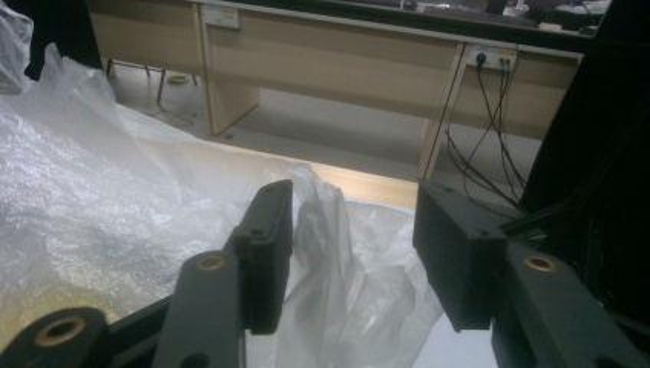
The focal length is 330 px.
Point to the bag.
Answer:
[330, 246]

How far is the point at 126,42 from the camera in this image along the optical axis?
5.666ft

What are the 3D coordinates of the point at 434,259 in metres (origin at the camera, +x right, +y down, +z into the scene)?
(0.031, 0.021, 0.093)

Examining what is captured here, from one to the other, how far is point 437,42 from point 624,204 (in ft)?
2.858

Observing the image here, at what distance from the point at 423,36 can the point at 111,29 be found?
1558 mm

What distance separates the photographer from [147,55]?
174.3 cm

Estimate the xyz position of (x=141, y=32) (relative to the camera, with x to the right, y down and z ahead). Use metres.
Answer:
(-0.924, -0.764, 1.672)

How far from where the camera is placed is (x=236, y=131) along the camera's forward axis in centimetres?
201.6

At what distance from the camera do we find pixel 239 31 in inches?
61.51

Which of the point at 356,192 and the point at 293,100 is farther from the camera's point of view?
the point at 293,100

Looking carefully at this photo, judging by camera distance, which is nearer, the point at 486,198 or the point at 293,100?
the point at 486,198

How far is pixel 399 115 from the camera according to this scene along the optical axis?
2.447m

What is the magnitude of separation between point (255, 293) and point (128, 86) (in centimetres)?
283.7

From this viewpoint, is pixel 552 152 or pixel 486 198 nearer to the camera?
pixel 552 152

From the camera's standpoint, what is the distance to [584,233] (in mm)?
1075

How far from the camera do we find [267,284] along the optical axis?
0.079 m

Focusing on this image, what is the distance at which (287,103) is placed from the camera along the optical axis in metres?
2.432

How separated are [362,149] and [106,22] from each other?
4.940 feet
